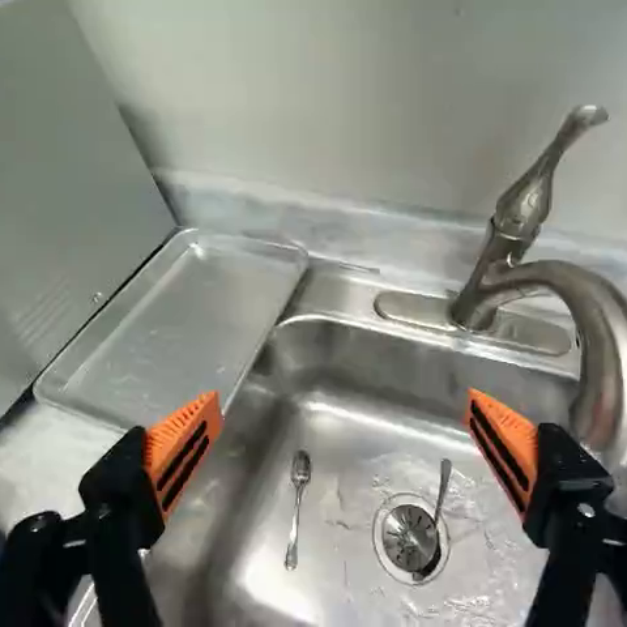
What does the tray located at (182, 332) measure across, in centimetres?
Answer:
Around 32.2 cm, I'd say.
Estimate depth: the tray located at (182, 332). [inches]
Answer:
Close to 16.7 in.
